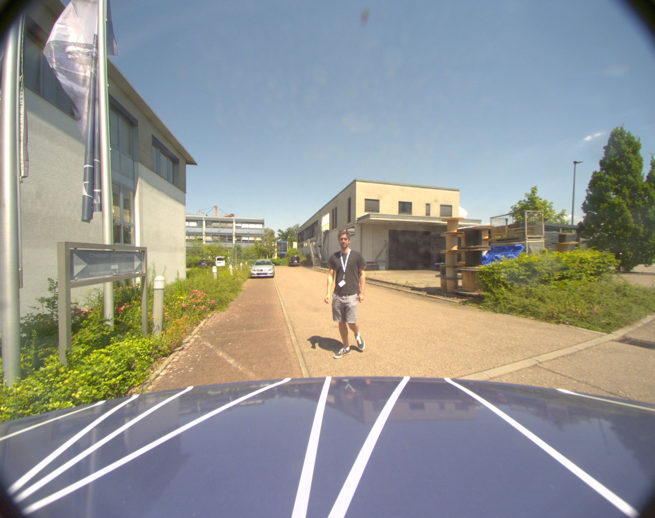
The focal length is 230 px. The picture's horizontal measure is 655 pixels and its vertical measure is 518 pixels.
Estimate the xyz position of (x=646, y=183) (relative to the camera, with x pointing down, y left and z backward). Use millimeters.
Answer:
(-4531, -19099, -13717)

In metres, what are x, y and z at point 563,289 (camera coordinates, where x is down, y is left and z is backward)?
(0.82, -6.29, -6.08)

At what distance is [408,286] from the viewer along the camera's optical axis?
39.0 feet

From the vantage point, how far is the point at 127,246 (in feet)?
35.9

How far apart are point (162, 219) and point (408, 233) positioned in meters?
21.6

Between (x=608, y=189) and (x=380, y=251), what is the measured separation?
15782 mm

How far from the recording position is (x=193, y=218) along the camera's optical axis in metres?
48.8

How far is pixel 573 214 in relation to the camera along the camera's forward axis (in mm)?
17477

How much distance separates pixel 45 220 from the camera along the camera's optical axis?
6912 mm

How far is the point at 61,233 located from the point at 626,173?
28261mm

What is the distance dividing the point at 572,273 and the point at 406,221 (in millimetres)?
14566

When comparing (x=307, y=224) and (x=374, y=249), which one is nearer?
(x=374, y=249)

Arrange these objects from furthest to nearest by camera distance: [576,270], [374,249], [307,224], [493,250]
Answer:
[307,224] > [374,249] > [493,250] > [576,270]

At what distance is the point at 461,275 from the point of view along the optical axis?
756cm

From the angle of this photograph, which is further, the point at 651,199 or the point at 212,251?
the point at 212,251

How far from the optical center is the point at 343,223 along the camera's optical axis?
26927 millimetres

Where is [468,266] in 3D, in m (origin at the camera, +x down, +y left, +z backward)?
(0.27, -4.80, -7.77)

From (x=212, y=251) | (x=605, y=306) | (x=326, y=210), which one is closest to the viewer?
(x=605, y=306)

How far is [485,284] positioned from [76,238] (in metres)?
13.2

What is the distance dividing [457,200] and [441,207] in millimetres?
2296

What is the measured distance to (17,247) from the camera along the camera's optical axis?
6178mm

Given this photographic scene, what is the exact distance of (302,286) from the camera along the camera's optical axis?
13011 mm
